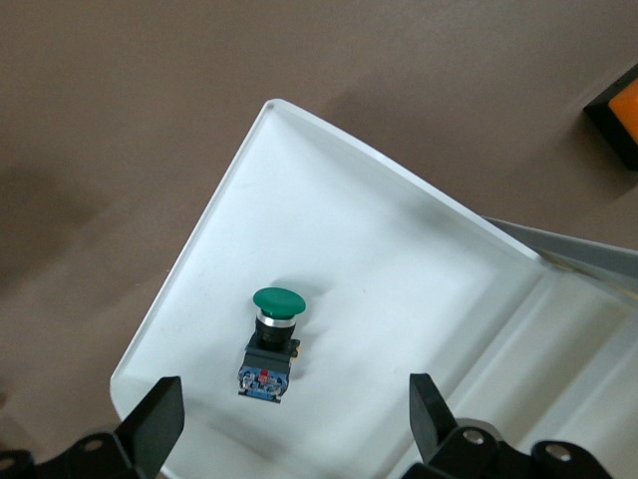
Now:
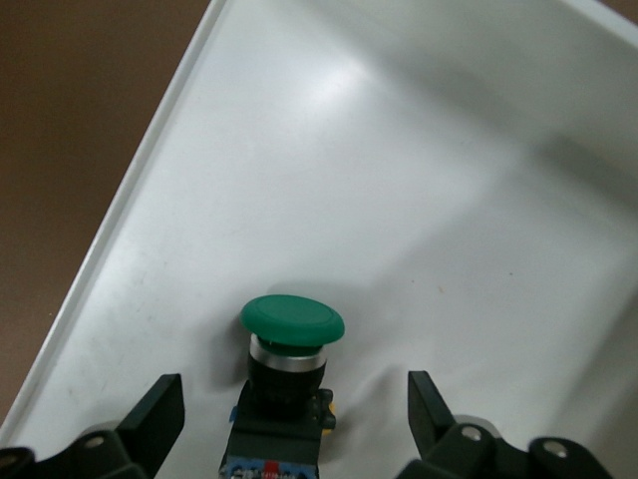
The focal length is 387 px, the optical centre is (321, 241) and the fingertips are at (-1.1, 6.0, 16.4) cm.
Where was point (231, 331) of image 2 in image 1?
[248, 304]
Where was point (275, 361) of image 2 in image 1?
[269, 321]
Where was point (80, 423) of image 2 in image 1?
[166, 347]
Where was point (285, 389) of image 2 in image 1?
[273, 335]
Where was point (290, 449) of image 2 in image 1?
[274, 365]
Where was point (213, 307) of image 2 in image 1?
[239, 288]
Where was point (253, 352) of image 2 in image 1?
[258, 316]
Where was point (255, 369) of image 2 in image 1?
[258, 324]
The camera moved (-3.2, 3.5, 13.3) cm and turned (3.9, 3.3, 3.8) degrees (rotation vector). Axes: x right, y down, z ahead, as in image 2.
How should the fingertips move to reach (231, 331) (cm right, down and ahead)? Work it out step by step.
In image 1: (248, 304)
Lens distortion: small
Without the rotation = (248, 304) rotated by (-3.9, -3.3, -3.8) degrees = (229, 338)
Parallax in y = 338 - 331 = 7 px, too small to triangulate
Depth by eye ≈ 18.3 cm
Right of the camera = (x - centre x) * depth / focal length = (231 - 321) * 18.3 / 387 = -4.3 cm
Down from the camera = (y - centre y) * depth / focal length = (331 - 241) * 18.3 / 387 = 4.3 cm
Offset = (right, down, depth) - fingertips = (-4.3, 4.3, 18.3) - (-1.1, 6.0, 16.4) = (-3.2, -1.7, 1.9) cm
Would the fingertips close on that exact spot? no
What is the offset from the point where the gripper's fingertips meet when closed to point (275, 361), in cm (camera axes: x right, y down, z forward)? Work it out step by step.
In image 1: (269, 321)
Lens distortion: small, but the parallax is too slight for a reliable depth
Depth by eye ≈ 14.6 cm
Right of the camera = (x - centre x) * depth / focal length = (275 - 321) * 14.6 / 387 = -1.7 cm
Down from the camera = (y - centre y) * depth / focal length = (361 - 241) * 14.6 / 387 = 4.5 cm
Offset = (right, down, depth) - fingertips = (-1.7, 4.5, 14.6) - (-1.1, 6.0, 16.4) = (-0.6, -1.5, -1.8) cm
Would the fingertips close on that exact spot? maybe
